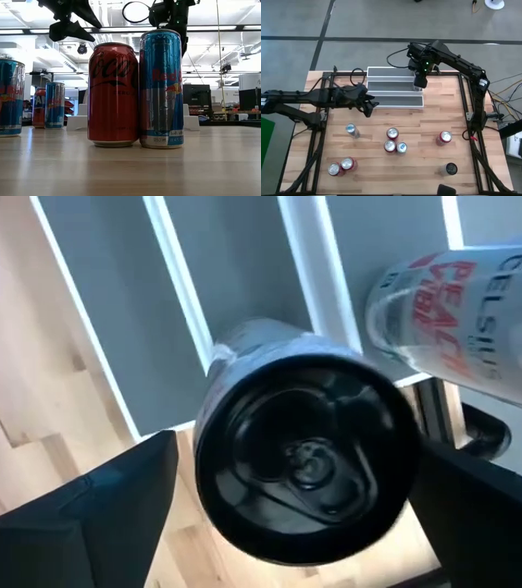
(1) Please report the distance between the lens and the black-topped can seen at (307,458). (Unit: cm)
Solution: 9.1 centimetres or so.
